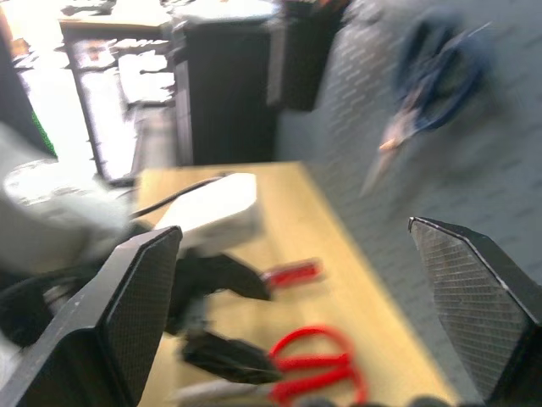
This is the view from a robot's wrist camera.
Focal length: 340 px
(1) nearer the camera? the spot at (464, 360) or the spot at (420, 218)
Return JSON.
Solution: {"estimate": "spot at (464, 360)"}
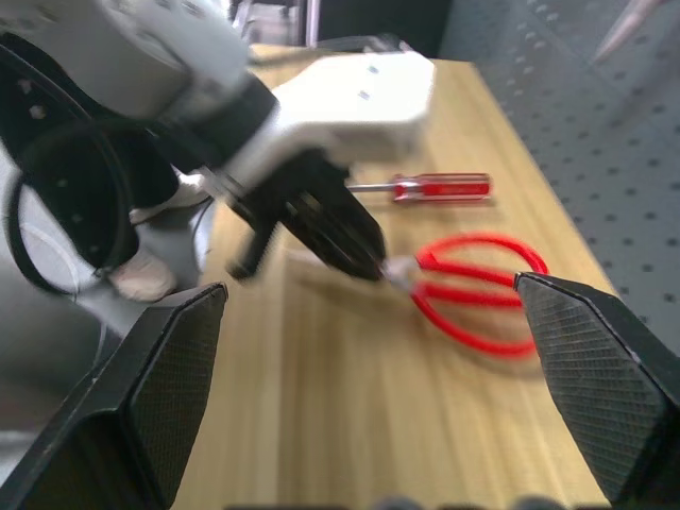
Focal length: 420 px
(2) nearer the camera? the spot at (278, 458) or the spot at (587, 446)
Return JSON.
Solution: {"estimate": "spot at (587, 446)"}
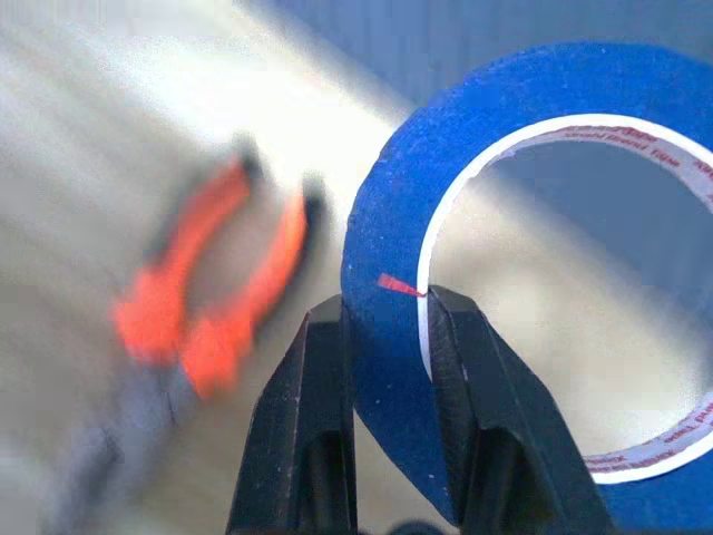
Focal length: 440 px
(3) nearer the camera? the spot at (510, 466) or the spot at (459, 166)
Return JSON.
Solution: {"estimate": "spot at (510, 466)"}
